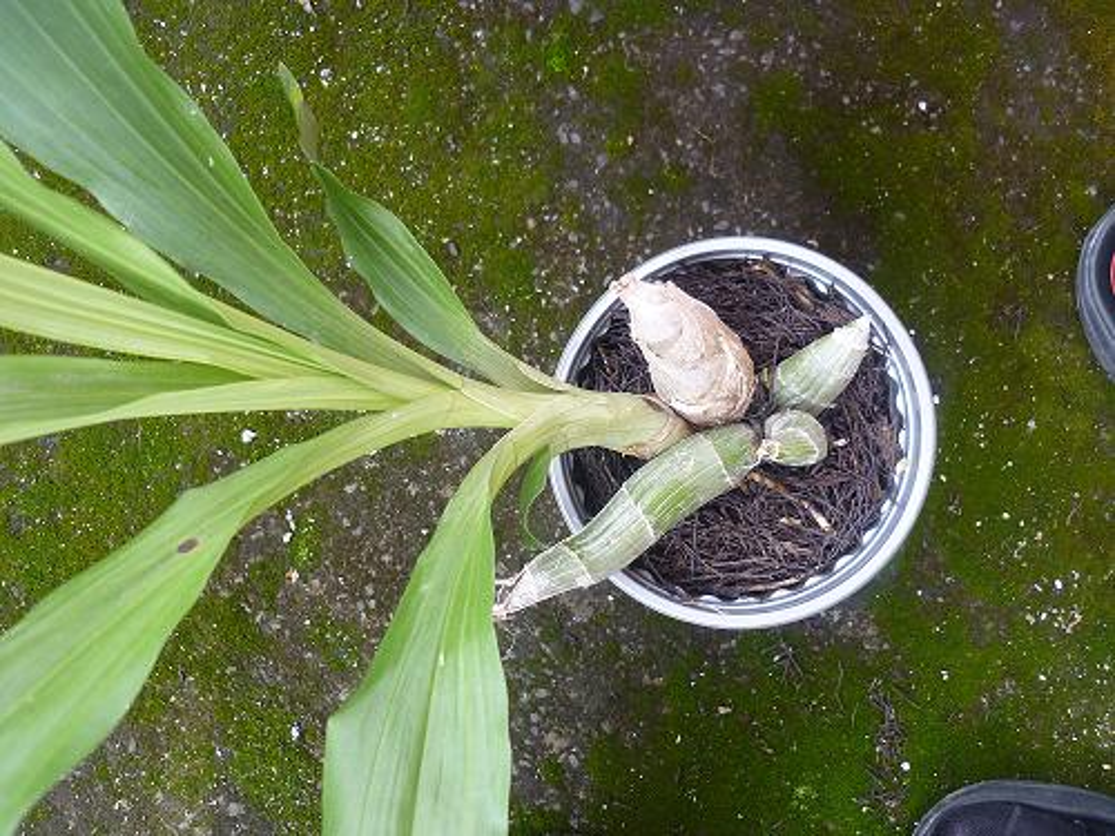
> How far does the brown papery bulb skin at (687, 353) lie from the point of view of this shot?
The depth is 69.1 centimeters.
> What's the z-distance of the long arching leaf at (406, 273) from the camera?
It's 68.6 centimeters away.
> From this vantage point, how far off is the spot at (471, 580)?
The camera is 65.0 centimeters from the spot at (471, 580).
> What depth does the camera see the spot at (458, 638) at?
Somewhere near 64.7 centimeters.
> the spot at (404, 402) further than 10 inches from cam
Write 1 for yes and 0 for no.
1
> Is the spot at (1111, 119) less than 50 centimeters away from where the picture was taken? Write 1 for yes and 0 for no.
0
